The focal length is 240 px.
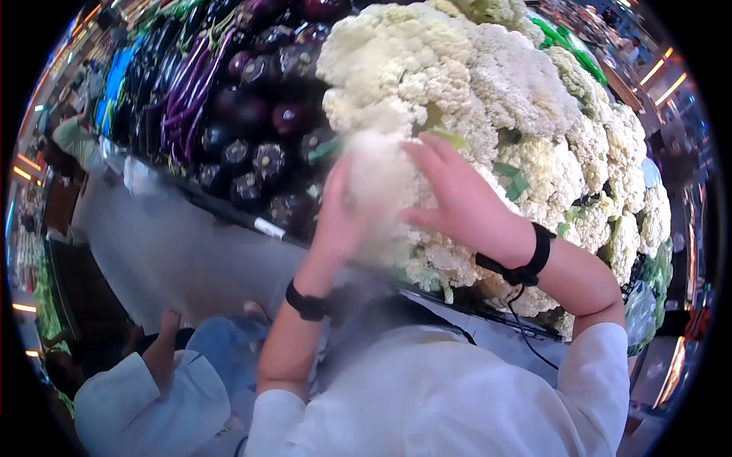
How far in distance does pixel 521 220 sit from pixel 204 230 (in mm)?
1391

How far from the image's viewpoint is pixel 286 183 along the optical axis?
49.3 centimetres

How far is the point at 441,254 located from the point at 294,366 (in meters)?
0.287

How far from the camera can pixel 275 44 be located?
0.379 m

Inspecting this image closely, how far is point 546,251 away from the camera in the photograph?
18.5cm

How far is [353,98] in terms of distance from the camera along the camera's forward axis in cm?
28.9

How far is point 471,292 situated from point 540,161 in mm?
325

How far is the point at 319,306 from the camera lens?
293mm

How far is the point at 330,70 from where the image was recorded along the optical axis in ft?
0.958

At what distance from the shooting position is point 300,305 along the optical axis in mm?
283

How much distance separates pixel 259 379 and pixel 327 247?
0.761 feet

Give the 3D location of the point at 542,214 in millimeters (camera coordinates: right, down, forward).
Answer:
(330, -28, 339)

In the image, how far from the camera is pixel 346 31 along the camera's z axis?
0.771 feet

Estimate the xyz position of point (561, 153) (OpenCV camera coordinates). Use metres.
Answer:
(0.384, -0.148, 0.314)

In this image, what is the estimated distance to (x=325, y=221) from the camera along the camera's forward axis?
0.298 metres

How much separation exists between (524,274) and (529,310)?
224mm

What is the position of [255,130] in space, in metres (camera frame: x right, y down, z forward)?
(-0.241, -0.221, 0.449)
